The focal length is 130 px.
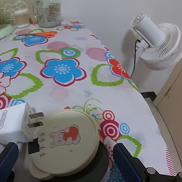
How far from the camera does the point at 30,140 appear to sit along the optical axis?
10.7cm

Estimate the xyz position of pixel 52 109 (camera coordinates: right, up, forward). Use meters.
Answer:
(-0.050, -0.024, 0.159)

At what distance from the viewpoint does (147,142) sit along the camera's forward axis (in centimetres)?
14.9

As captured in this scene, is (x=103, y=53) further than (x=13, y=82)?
Yes

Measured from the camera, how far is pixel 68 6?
46.6 cm

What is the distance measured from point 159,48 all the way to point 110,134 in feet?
1.715

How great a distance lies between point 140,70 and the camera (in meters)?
0.944

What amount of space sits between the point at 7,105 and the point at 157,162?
0.224 meters

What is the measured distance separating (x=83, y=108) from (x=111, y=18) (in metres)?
0.577

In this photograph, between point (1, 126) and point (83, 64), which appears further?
point (83, 64)

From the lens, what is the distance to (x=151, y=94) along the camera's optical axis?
1243 millimetres

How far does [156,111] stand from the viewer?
3.890ft

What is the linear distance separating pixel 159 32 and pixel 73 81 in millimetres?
522

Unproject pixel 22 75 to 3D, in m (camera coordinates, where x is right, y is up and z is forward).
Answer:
(-0.118, 0.031, 0.197)

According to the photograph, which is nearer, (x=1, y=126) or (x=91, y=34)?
(x=1, y=126)

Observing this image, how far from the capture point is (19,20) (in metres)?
0.372

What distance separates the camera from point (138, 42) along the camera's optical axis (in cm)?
54.5
